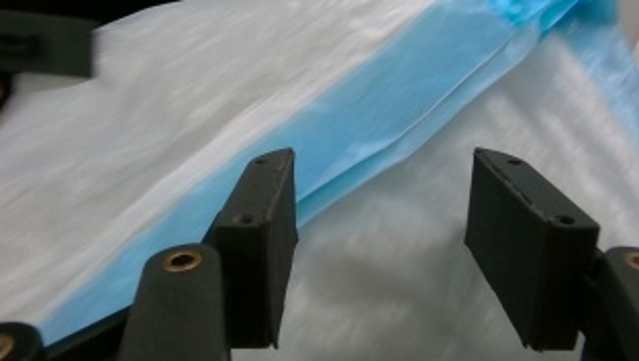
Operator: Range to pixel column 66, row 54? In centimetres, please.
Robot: It's 17.8 centimetres away.
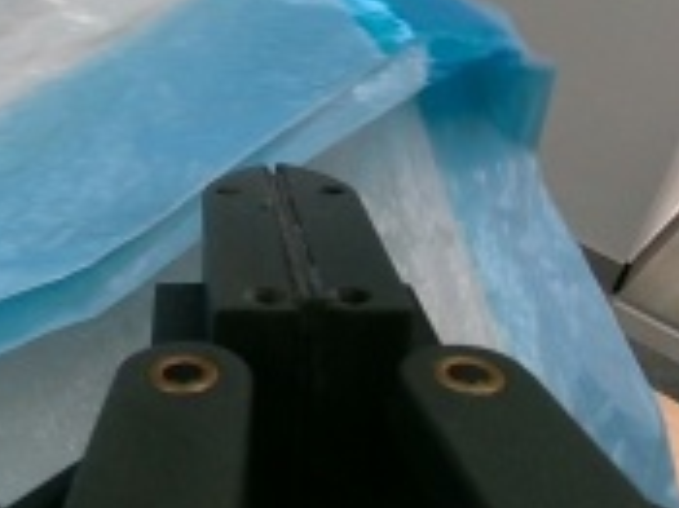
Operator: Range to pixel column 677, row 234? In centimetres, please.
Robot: It's 219.3 centimetres away.
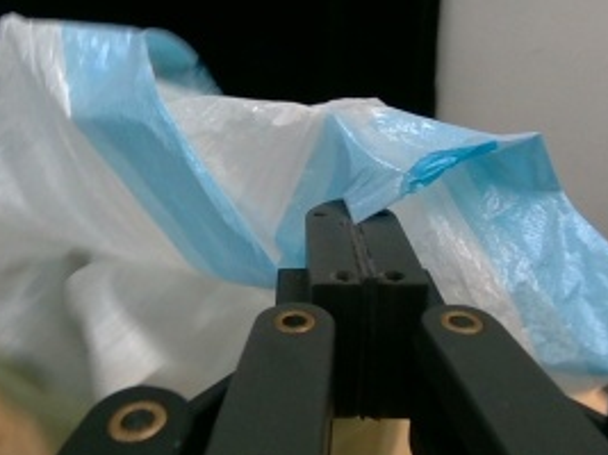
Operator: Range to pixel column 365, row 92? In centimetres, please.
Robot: It's 163.8 centimetres away.
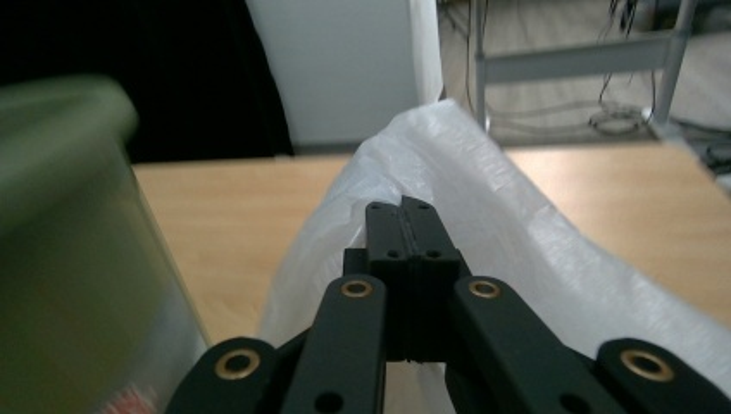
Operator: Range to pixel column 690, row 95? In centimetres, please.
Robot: It's 179.9 centimetres away.
